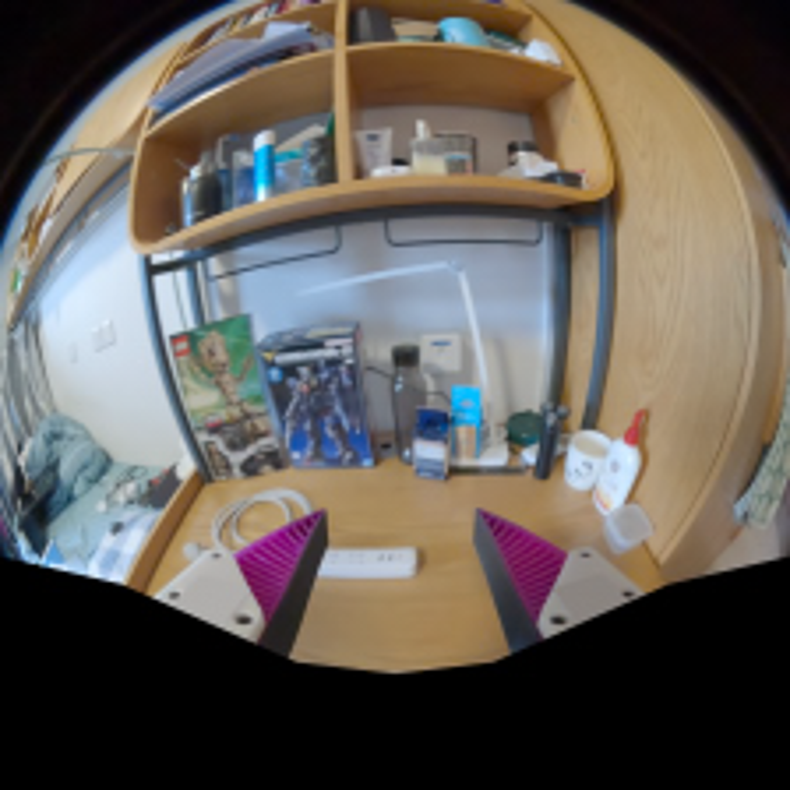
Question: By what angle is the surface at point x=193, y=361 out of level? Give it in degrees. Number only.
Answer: 85

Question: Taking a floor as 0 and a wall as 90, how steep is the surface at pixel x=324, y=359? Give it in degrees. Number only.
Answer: 89

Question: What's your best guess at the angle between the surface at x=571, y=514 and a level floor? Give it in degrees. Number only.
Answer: 0

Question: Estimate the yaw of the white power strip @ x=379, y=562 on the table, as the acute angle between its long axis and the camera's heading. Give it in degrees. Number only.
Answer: 87

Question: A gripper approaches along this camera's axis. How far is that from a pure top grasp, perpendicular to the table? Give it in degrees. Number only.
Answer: 64

